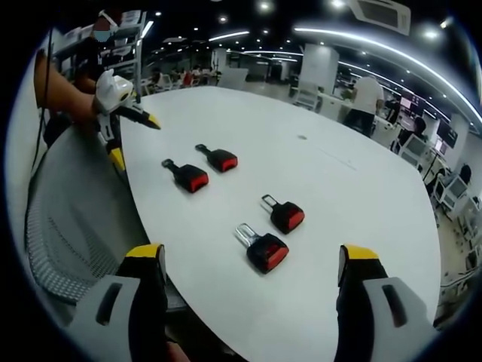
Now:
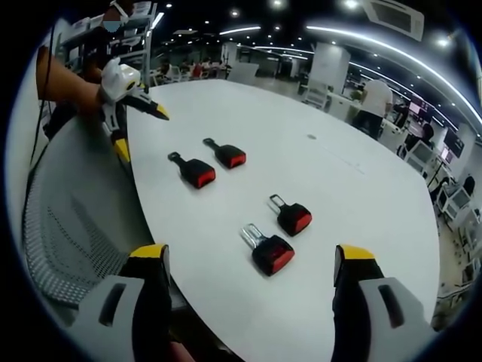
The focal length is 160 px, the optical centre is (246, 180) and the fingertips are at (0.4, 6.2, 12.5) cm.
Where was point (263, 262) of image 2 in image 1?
[258, 259]
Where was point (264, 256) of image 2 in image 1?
[259, 254]
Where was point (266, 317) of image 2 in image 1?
[265, 315]
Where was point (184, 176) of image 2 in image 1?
[178, 182]
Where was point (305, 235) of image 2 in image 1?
[298, 232]
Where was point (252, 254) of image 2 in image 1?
[247, 253]
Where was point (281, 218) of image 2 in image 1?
[274, 217]
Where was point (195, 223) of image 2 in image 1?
[190, 226]
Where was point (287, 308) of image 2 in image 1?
[285, 305]
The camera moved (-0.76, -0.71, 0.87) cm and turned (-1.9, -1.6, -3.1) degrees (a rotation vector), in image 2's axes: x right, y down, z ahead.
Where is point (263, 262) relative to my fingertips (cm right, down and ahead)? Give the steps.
Match in image 1: (258, 259)
Lens distortion: small
With the camera's turn undone = (258, 259) rotated by (1.9, 1.6, 3.1) degrees = (258, 253)
Disparity in y = 253 - 262 = -9 px, too small to triangulate
Estimated depth: about 20.0 cm
Right of the camera: about 2.5 cm
Down from the camera: about 11.3 cm
Offset = (right, down, depth) - fingertips = (2.5, 11.3, 20.0) - (0.4, 6.2, 12.5) = (2.1, 5.1, 7.5) cm
Would the fingertips close on that exact spot? no
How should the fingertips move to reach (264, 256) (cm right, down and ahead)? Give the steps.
Match in image 1: (259, 254)
Lens distortion: small
With the camera's turn undone = (259, 254) rotated by (1.9, 1.6, 3.1) degrees = (259, 249)
Disparity in y = 249 - 256 = -7 px, too small to triangulate
Estimated depth: about 20.3 cm
Right of the camera: about 2.6 cm
Down from the camera: about 10.5 cm
Offset = (right, down, depth) - fingertips = (2.6, 10.5, 20.3) - (0.4, 6.2, 12.5) = (2.2, 4.3, 7.8) cm
Would the fingertips close on that exact spot? no
